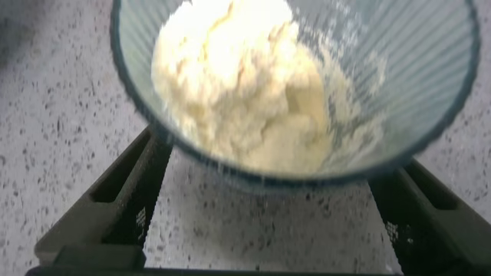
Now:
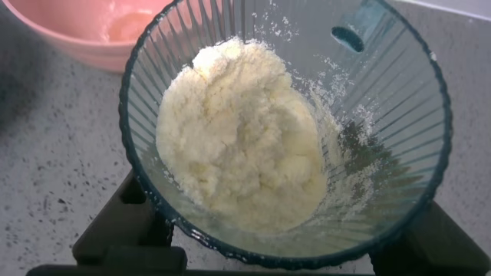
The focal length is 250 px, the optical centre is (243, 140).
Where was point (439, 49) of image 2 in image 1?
out of view
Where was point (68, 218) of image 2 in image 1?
[83, 138]
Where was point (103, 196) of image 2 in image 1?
[117, 114]
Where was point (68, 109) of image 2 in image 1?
[72, 29]
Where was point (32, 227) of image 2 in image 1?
[48, 149]
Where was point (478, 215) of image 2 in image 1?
out of view
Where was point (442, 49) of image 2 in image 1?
out of view
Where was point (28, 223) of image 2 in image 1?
[44, 145]
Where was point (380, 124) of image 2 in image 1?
moved
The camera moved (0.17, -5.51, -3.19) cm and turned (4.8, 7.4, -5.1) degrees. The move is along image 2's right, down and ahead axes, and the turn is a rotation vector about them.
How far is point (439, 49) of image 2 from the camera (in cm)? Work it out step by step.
In image 1: out of view, so can't triangulate
Depth ~ 30.8 cm
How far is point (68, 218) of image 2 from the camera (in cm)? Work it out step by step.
In image 1: (83, 138)
Lens distortion: small
With the camera's turn undone = (83, 138) rotated by (-4.8, -7.4, 5.1) degrees = (33, 143)
Parallax in y = 143 - 218 = -75 px
Pixels from centre = 143 - 140 = 3 px
Depth = (focal length * move down - pixels from centre * move ahead) / parallax = (250 * (-5.51) - 3 * (-3.19)) / (-75) = (-1377.5 - (-9.57)) / (-75) = -1367.93 / (-75) = 18.2 cm
